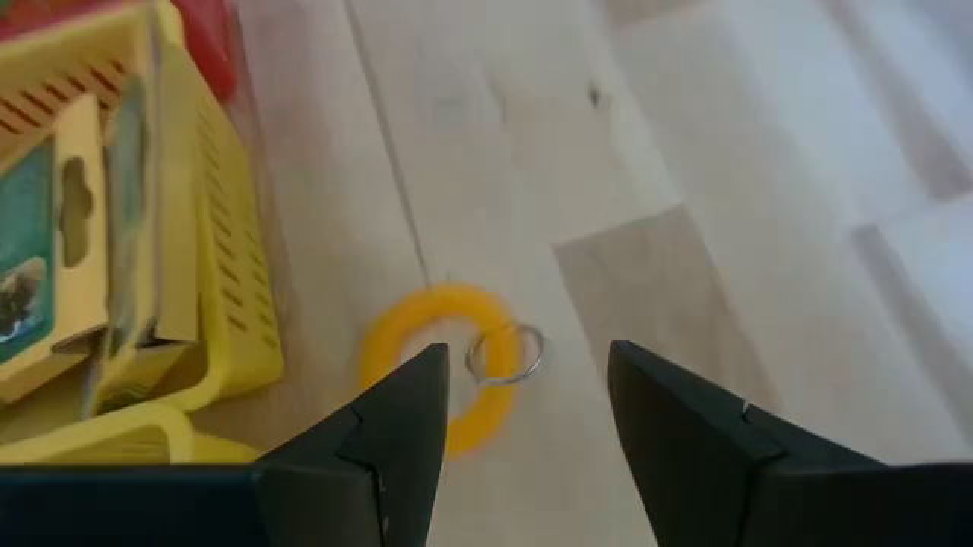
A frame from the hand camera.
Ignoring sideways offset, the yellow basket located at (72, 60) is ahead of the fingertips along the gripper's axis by 5.3 centimeters.
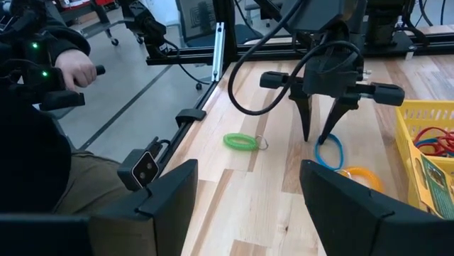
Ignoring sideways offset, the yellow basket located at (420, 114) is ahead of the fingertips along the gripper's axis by 20.3 centimeters.
